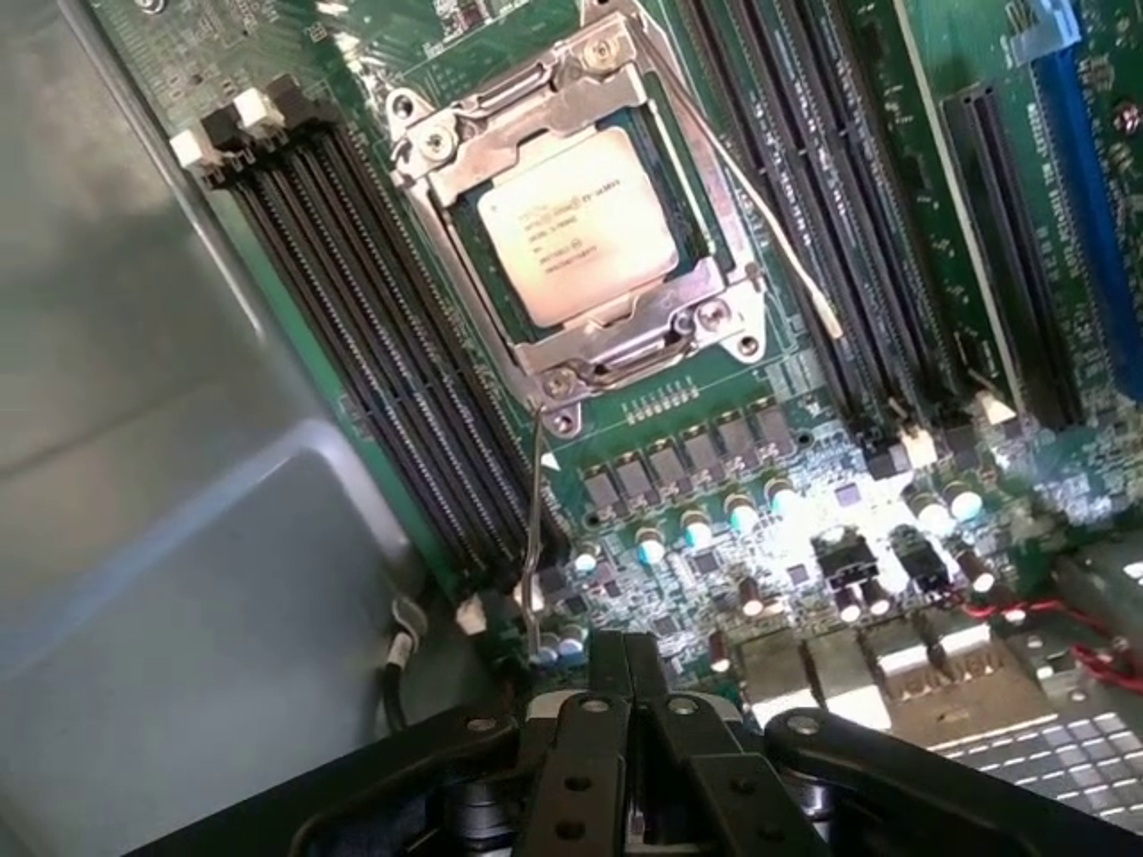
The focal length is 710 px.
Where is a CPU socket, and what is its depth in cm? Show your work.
Location: (568, 191)
Endpoints: (513, 69), (653, 372)
Apparent span = sqrt((653 - 513)**2 + (372 - 69)**2) = 334 px
Actual span ~ 8.4 cm
Depth = focal length * actual span / apparent span = 710 * 8.4 / 334 = 17.9 cm
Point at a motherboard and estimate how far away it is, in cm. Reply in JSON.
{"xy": [717, 325], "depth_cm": 18.5}
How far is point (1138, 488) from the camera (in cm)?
19.6
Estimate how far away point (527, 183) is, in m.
0.177
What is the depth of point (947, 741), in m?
0.191
